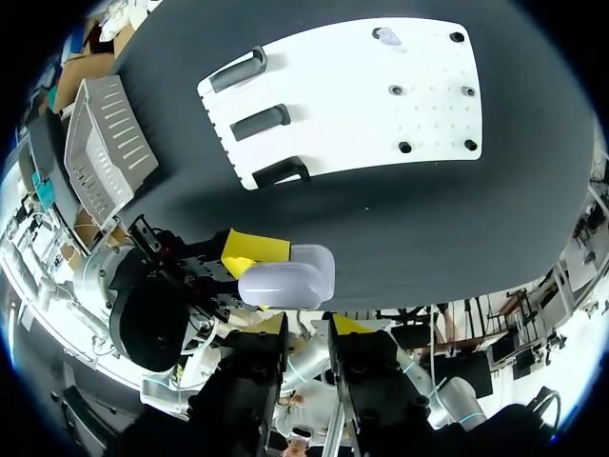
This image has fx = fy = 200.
<question>If I'm looking through this camera, how far away is point (448, 169)? Tell me briefly.</question>
<answer>About 0.183 m from the camera.</answer>
<question>If I'm looking through this camera, how far away is point (340, 84)? Tell me briefly.</question>
<answer>About 0.145 m from the camera.</answer>
<question>If I'm looking through this camera, how far away is point (345, 129)? Tell me briefly.</question>
<answer>About 0.178 m from the camera.</answer>
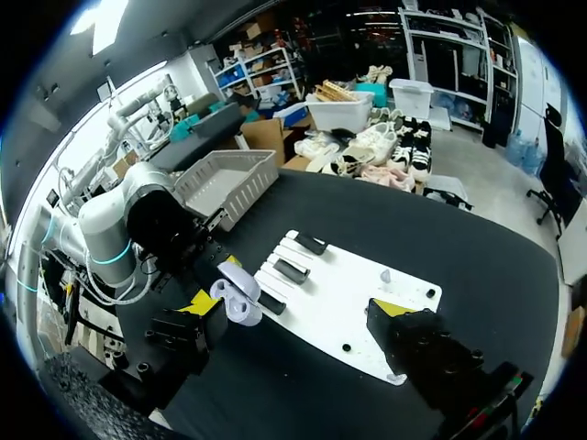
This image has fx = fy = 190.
<question>If I'm looking through this camera, how far away is point (243, 137)? Tell me briefly.</question>
<answer>About 1.527 m from the camera.</answer>
<question>If I'm looking through this camera, how far away is point (363, 245)? Tell me briefly.</question>
<answer>About 0.326 m from the camera.</answer>
<question>If I'm looking through this camera, how far away is point (234, 109)? Tell me briefly.</question>
<answer>About 1.196 m from the camera.</answer>
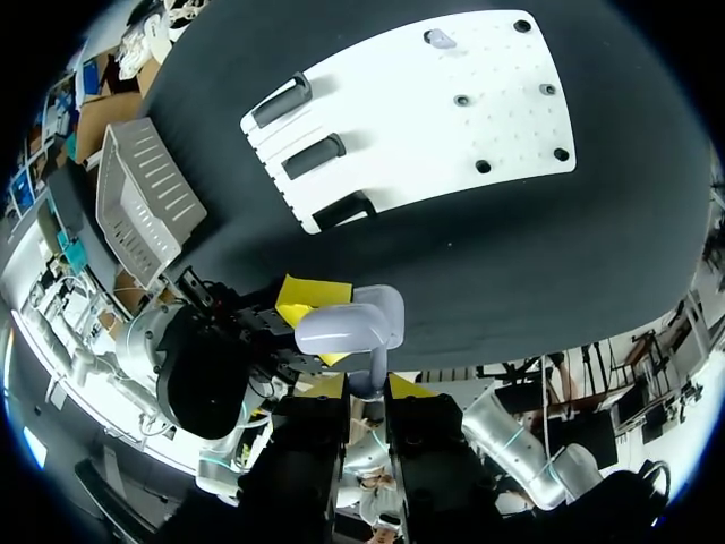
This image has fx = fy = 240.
<question>If I'm looking through this camera, how far away is point (427, 133)? Tell me briefly.</question>
<answer>About 0.166 m from the camera.</answer>
<question>If I'm looking through this camera, how far away is point (397, 332)? Tell me briefly.</question>
<answer>About 0.118 m from the camera.</answer>
<question>If I'm looking through this camera, how far away is point (254, 244)? Tell me briefly.</question>
<answer>About 0.315 m from the camera.</answer>
